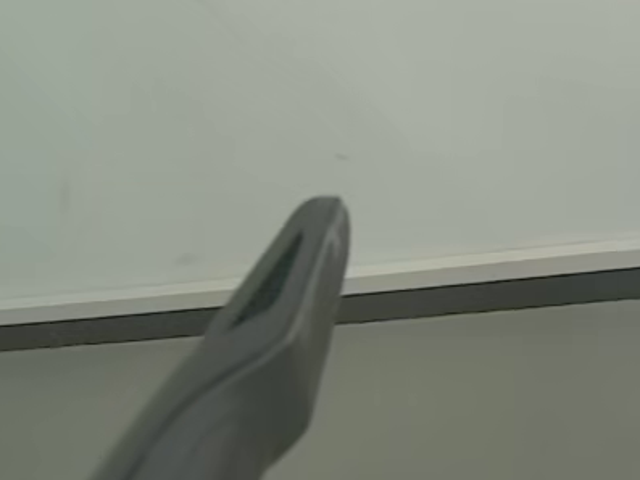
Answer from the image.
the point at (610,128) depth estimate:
24 inches
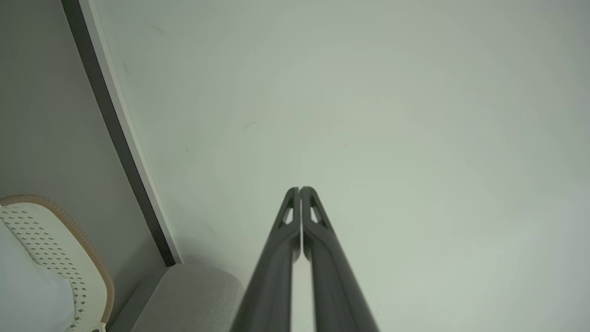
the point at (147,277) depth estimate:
26 inches
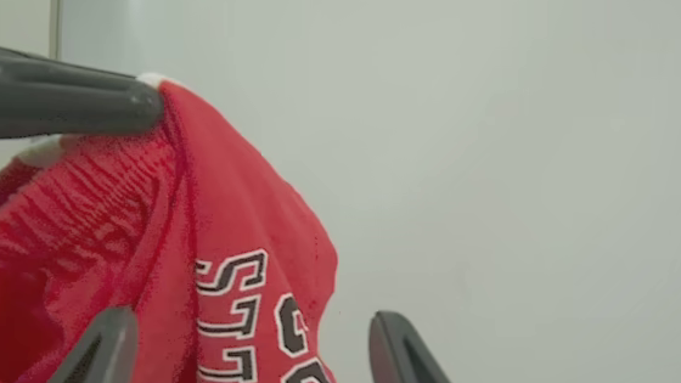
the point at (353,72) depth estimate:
23 inches
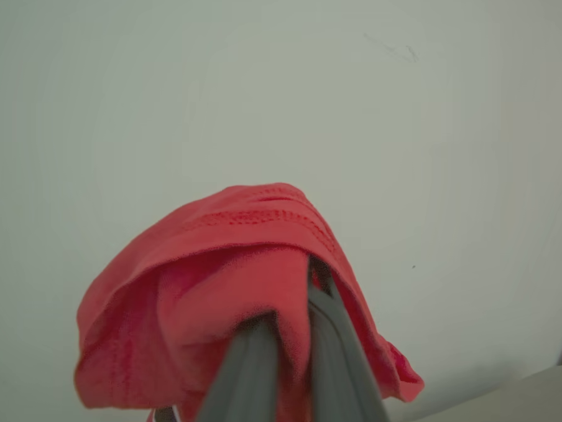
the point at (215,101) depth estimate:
11 inches
